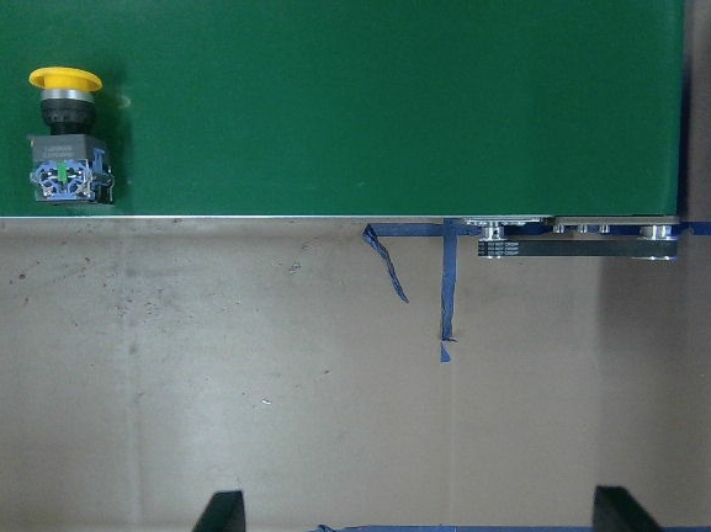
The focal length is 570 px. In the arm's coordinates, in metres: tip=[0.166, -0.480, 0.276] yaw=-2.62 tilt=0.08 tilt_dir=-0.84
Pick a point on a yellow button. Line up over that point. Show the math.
Yellow button: at (73, 79)
Spot straight below the gripper: (396, 357)
Gap right in the image ≈ -0.194 m
Gap up in the image ≈ 0.186 m
Image right, in the arm's axes = (cos(yaw), sin(yaw)) = (cos(-2.62), sin(-2.62)) = (-0.867, -0.498)
Image up, in the arm's axes = (-sin(yaw), cos(yaw)) = (0.498, -0.867)
Move = gap right × image right + gap up × image up = -0.194 × (-0.867, -0.498) + 0.186 × (0.498, -0.867) = (0.261, -0.065) m
New position = tip + move = (0.166, -0.480) + (0.261, -0.065) = (0.427, -0.545) m
Distance to move = √(0.261² + (-0.065)²) = 0.269 m
Already lined up (within 0.02 m)? 0.269 ≥ 0.02, so no
